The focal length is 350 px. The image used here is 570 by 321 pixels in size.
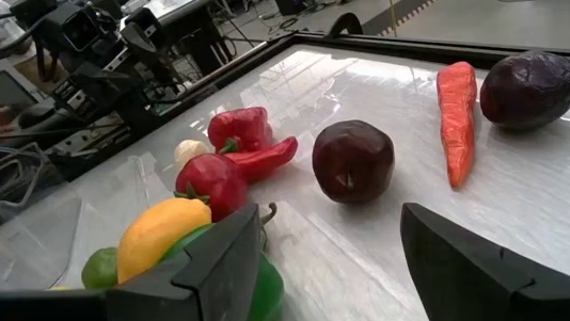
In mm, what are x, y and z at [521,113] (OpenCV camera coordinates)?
(184, -37, 261)

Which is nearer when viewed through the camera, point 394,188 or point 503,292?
point 503,292

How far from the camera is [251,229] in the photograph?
0.090 metres

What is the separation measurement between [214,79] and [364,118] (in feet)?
1.503

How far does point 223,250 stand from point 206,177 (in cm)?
25.9

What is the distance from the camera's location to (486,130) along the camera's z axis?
11.88 inches

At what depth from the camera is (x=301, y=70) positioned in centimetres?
62.1

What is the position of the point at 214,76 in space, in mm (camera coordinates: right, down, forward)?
(-156, -186, 770)

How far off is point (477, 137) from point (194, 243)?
29.5 cm

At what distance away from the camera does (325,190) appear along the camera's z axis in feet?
0.955

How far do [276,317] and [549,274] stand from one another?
0.685 feet

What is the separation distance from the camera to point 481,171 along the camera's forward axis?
0.268 metres

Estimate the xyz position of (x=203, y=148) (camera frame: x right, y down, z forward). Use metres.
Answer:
(-0.104, -0.015, 0.448)

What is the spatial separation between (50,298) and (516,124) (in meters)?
0.316

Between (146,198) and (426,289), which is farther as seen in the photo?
(146,198)

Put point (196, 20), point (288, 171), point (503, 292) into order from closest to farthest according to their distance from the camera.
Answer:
point (503, 292) < point (288, 171) < point (196, 20)

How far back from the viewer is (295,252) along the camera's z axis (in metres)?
0.284

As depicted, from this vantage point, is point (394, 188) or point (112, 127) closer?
point (394, 188)

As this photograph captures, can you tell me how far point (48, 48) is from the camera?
1.616 feet

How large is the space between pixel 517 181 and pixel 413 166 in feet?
0.266

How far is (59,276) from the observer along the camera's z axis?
16.01 inches

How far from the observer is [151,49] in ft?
1.603

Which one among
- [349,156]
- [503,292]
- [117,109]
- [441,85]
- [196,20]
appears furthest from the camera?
[196,20]
